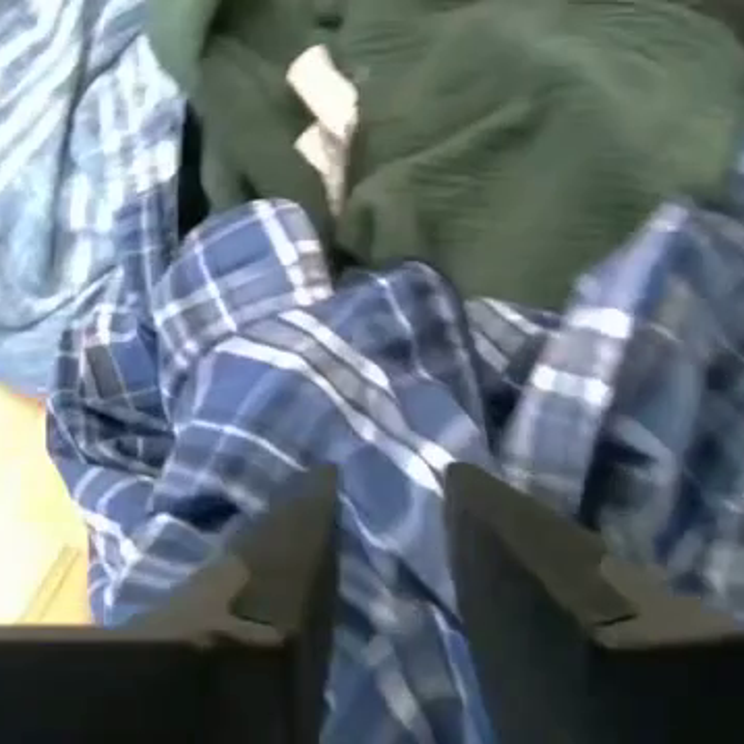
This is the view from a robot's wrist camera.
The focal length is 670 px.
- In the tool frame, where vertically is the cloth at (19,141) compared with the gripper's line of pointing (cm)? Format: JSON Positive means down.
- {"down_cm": -5.3}
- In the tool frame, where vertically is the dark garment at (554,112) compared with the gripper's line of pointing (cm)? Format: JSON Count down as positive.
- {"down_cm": -6.6}
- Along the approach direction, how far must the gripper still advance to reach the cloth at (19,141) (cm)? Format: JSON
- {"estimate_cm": 31.4}
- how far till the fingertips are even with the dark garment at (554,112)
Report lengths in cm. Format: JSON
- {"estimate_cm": 24.0}
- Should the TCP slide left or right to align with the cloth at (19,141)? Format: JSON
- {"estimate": "left"}
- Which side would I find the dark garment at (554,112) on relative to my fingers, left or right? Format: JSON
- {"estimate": "right"}
